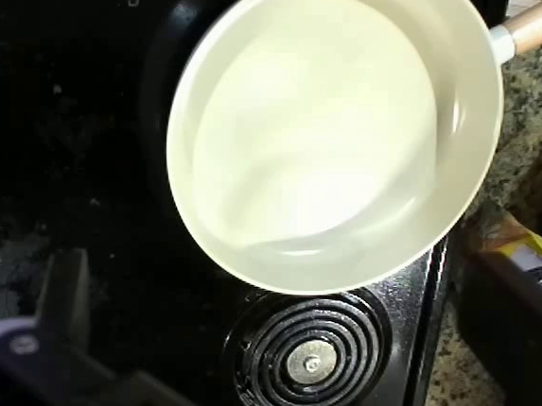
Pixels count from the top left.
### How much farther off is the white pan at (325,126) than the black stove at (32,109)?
9.7 centimeters

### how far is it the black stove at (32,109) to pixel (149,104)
9.9 centimeters

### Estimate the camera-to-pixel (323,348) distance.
74.4 centimeters

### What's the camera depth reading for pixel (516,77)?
77.4 centimeters

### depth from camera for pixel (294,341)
72.9 centimeters

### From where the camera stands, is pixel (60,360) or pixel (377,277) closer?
pixel (60,360)

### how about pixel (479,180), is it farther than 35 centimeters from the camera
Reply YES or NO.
YES

